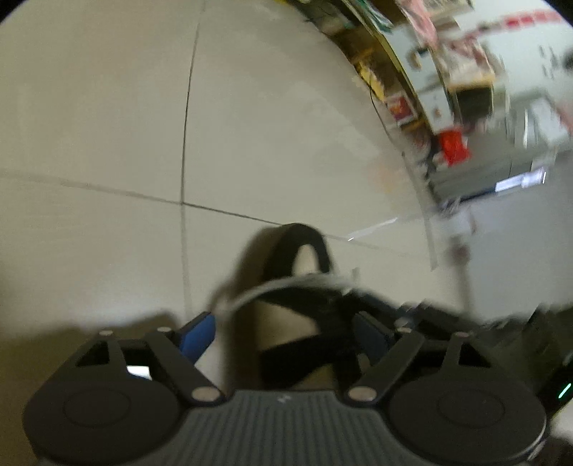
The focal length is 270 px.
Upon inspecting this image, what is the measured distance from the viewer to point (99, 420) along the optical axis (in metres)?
0.039

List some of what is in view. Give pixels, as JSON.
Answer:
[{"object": "fuzzy grey-white lace", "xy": [279, 287]}]

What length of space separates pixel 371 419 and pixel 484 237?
3.912m

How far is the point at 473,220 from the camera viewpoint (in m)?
2.991

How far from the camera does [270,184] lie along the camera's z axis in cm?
29.6

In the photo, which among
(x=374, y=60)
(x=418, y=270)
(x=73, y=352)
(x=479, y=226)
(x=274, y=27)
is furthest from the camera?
(x=479, y=226)

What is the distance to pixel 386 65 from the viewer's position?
1202mm

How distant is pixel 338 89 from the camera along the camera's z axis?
0.665 meters

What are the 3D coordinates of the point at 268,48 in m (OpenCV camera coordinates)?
(-0.031, -0.385, 0.401)

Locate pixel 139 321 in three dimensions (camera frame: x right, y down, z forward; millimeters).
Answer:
(-95, 45, 152)

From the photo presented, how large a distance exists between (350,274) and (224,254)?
229 millimetres

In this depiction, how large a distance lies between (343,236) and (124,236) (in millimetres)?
320

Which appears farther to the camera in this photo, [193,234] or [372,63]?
[372,63]

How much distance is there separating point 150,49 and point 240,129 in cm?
14.6

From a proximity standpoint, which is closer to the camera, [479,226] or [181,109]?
[181,109]

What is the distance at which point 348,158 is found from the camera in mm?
523

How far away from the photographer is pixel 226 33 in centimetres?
31.1

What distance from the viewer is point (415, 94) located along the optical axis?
45.39 inches
